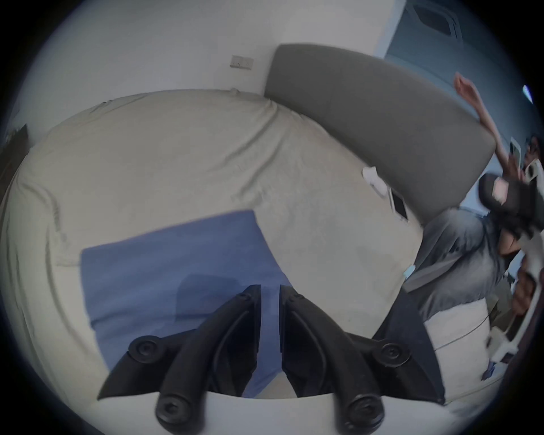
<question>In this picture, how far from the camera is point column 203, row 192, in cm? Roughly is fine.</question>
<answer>25 cm</answer>
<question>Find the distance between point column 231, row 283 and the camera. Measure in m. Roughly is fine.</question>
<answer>0.17 m</answer>
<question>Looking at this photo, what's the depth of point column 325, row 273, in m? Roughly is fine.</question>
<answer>0.22 m</answer>
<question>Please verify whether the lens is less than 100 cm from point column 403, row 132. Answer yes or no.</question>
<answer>Yes</answer>
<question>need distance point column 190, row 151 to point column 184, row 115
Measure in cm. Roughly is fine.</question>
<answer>30 cm</answer>
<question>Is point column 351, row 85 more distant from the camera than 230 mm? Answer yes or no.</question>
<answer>Yes</answer>
